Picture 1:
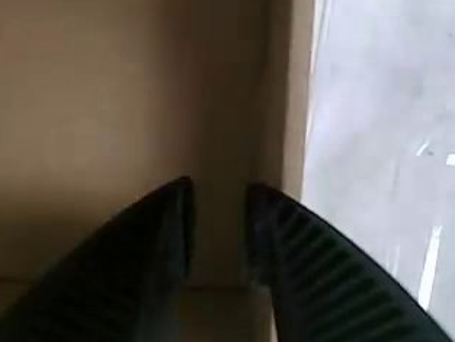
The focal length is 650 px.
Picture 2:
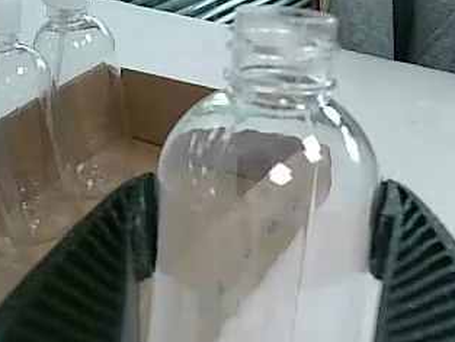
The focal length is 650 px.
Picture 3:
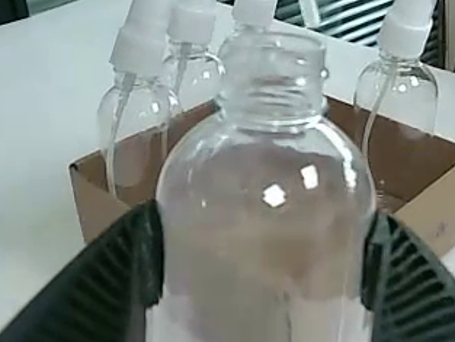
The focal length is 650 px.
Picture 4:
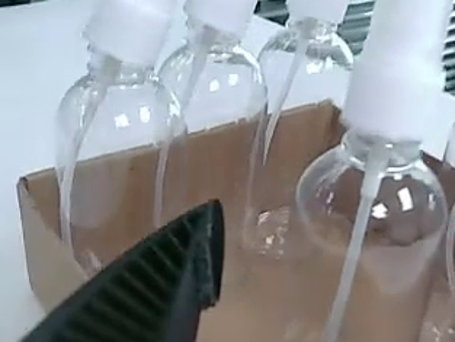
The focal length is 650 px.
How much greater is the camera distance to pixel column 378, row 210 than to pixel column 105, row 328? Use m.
0.060 m.
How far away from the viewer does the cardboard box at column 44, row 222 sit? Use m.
0.224 m.
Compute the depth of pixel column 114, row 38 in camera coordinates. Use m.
0.181 m.
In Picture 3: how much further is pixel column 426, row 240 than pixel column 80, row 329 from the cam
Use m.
0.216 m.
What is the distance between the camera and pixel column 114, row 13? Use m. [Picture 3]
0.685 m.
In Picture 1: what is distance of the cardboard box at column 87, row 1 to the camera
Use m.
0.175 m.
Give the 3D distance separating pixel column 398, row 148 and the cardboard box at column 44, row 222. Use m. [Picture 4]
0.125 m.
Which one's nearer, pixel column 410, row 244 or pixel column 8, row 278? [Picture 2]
Pixel column 410, row 244.
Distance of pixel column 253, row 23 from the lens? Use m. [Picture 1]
0.172 m.
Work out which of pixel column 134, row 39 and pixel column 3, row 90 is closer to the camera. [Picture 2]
Pixel column 3, row 90.
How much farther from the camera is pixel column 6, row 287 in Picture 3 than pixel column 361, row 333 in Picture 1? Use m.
0.244 m.
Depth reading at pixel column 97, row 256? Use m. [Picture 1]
0.113 m.
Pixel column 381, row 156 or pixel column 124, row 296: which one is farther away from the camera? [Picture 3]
Pixel column 381, row 156.
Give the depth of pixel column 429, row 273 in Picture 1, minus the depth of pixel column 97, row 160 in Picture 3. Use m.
-0.159 m.
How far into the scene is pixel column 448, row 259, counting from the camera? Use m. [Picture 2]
0.111 m.
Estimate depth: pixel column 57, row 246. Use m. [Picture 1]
0.187 m.
